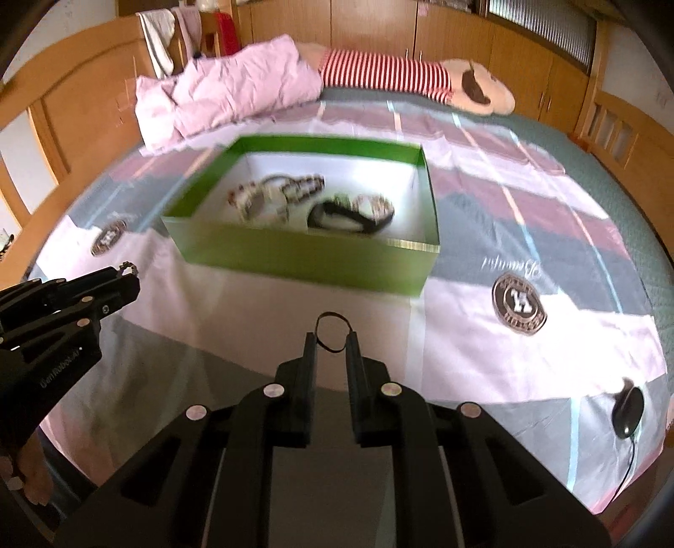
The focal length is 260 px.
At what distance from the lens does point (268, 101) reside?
0.567m

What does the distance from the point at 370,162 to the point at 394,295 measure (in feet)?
0.678

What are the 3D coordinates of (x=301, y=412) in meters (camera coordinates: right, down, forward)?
(-0.010, 0.041, 0.069)

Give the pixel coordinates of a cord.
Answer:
[632, 449]

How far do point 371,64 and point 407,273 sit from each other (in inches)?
38.29

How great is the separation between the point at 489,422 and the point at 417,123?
677 mm

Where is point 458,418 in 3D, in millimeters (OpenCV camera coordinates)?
(37, 43, 62)

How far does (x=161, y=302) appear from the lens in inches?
9.65

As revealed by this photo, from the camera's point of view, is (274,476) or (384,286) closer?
(274,476)

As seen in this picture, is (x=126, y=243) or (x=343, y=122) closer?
(x=126, y=243)

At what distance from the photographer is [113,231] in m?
0.323

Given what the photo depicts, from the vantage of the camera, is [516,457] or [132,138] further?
[132,138]

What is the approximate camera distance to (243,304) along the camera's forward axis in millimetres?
247

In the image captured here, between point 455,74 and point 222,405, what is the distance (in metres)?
1.159

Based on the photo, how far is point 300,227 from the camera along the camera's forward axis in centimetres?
31.2

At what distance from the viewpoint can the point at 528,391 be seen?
0.181 m

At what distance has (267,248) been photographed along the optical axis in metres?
0.232

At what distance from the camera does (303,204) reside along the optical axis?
0.339m
